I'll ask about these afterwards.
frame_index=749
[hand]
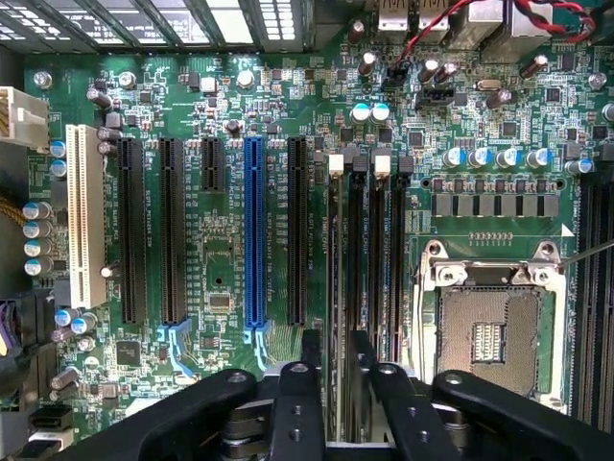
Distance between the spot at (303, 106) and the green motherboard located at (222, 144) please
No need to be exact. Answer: Best guess: 44 mm.
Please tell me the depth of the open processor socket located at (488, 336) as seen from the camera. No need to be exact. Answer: It's 188 mm away.
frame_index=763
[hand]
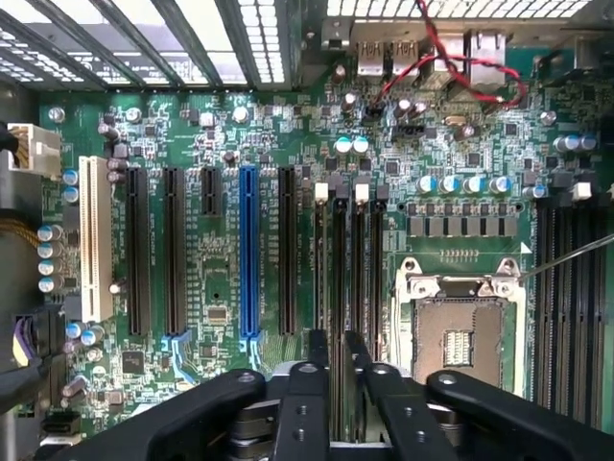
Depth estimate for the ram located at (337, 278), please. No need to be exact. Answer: Looks like 208 mm.
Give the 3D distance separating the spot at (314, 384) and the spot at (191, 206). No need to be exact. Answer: Roughly 137 mm in a straight line.
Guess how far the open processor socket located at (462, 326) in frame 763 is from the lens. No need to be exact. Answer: Looks like 211 mm.
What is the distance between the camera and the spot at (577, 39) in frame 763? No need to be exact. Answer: 183 mm or so.
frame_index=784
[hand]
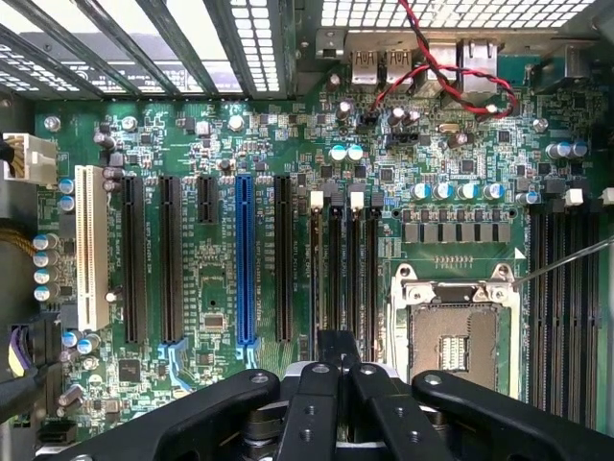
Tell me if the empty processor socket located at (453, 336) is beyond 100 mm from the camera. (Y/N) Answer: Y
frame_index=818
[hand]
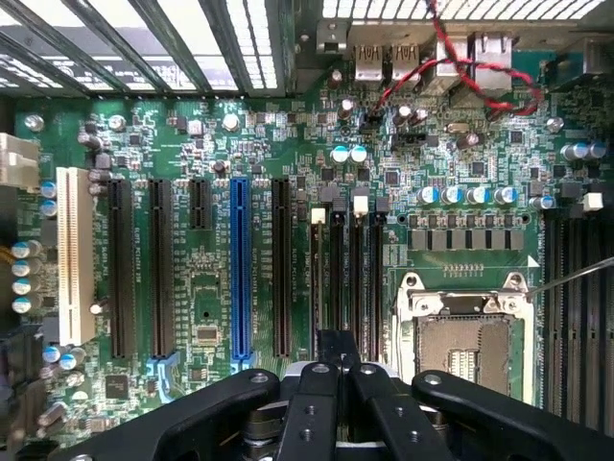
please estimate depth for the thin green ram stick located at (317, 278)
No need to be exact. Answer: Approximately 196 mm.
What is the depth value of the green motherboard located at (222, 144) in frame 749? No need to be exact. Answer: That's 183 mm.
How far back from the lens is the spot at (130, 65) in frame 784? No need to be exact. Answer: About 167 mm.
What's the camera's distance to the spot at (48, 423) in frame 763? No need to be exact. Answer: Somewhere near 205 mm.
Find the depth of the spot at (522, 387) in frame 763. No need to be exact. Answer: Somewhere near 213 mm.
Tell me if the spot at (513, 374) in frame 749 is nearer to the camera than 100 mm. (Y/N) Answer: N
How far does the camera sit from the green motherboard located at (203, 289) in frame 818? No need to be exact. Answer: Maybe 197 mm.
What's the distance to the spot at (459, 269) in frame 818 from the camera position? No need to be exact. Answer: I'd estimate 199 mm.
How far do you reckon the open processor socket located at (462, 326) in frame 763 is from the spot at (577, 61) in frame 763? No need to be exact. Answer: That's roughly 146 mm.
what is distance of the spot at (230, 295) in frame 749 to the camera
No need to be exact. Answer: Somewhere near 191 mm.
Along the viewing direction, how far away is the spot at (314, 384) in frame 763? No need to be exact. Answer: The depth is 101 mm.
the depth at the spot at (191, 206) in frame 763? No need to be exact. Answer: Estimated at 208 mm.
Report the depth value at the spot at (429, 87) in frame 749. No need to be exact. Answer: I'd say 181 mm.
